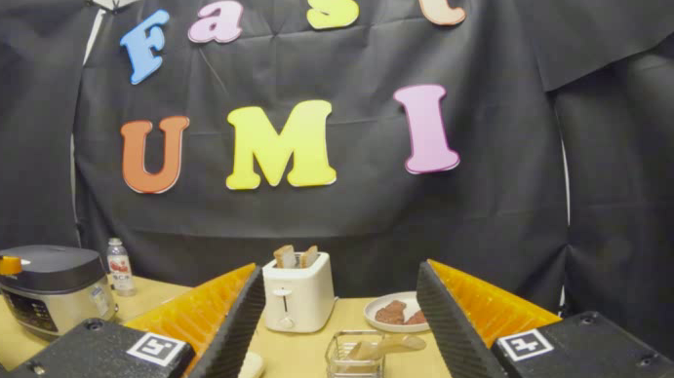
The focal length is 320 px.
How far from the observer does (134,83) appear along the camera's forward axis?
40.89 inches

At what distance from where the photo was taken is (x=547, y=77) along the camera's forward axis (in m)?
0.815

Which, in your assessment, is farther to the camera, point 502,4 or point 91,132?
point 91,132

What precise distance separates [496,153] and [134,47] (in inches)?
59.41

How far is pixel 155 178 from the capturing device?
1.010 metres

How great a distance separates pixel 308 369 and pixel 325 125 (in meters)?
0.793

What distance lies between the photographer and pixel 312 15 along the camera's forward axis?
1.006 m

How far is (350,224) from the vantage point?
960 mm

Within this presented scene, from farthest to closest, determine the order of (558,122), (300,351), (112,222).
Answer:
1. (112,222)
2. (558,122)
3. (300,351)

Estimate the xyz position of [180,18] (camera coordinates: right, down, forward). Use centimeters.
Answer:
(-68.0, -80.7, 105.3)

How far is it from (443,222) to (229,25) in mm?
1123

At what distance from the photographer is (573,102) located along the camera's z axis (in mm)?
729

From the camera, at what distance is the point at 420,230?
0.941 m

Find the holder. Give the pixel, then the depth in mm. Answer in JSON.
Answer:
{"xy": [355, 365], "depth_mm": 360}

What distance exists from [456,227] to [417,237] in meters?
0.125

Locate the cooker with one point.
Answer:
(53, 287)

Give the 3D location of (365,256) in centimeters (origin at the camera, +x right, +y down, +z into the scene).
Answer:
(8.6, 23.7, 95.4)

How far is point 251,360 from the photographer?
458mm
